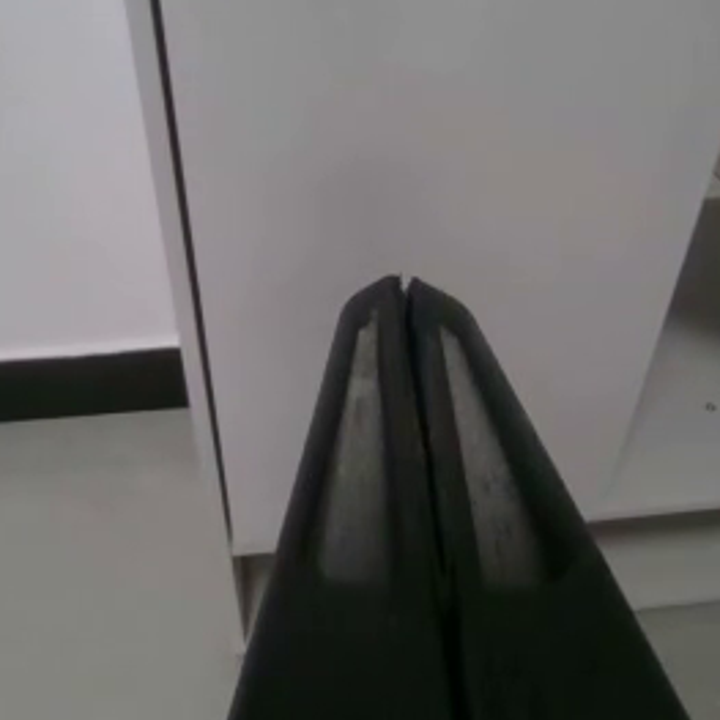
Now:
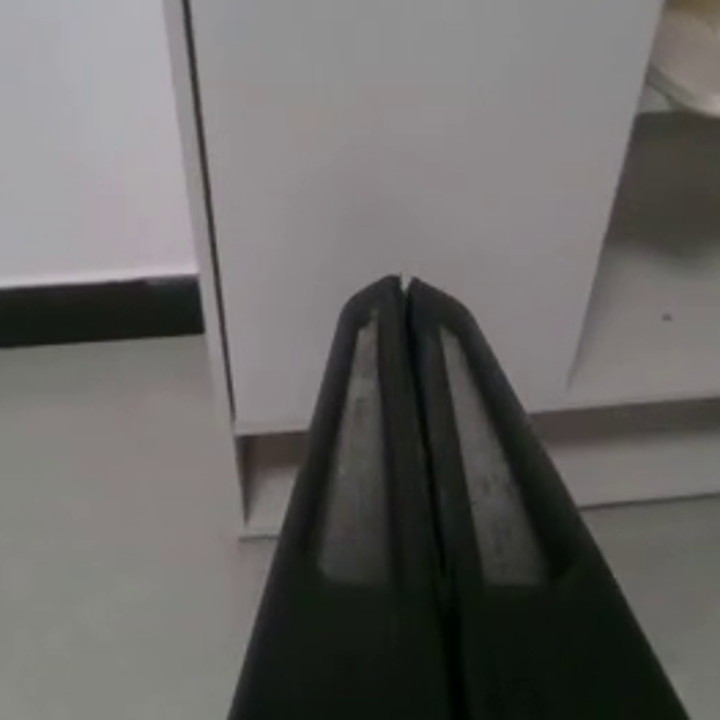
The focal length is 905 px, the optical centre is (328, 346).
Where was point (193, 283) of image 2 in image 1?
[175, 349]
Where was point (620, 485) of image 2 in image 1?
[665, 585]
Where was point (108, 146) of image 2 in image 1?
[90, 214]
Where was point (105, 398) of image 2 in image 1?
[90, 483]
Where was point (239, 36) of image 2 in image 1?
[226, 144]
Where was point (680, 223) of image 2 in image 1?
out of view
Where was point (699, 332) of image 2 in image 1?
out of view
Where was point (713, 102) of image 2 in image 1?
out of view
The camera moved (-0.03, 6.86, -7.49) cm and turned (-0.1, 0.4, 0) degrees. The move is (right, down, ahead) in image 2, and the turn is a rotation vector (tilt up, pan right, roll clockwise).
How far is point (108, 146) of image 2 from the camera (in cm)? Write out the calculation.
In image 1: (90, 214)
Lens distortion: small
With the camera's turn undone = (90, 214) rotated by (0.1, -0.4, 0) degrees = (83, 212)
Shift in y = 212 - 146 = 66 px
Pixels from centre = 212 - 346 = -134 px
Depth = (focal length × move down - pixels from centre × move ahead) / shift = (905 × 6.86 - (-134) × (-7.49)) / 66 = (6208.3 - 1003.66) / 66 = 5204.64 / 66 = 78.9 cm
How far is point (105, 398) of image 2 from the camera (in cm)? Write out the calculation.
In image 1: (90, 483)
Lens distortion: small
With the camera's turn undone = (90, 483) rotated by (0.1, -0.4, 0) degrees = (83, 482)
Shift in y = 482 - 398 = 84 px
Pixels from centre = 482 - 346 = 136 px
Depth = (focal length × move down - pixels from centre × move ahead) / shift = (905 × 6.86 - 136 × (-7.49)) / 84 = (6208.3 - (-1018.64)) / 84 = 7226.94 / 84 = 86.0 cm
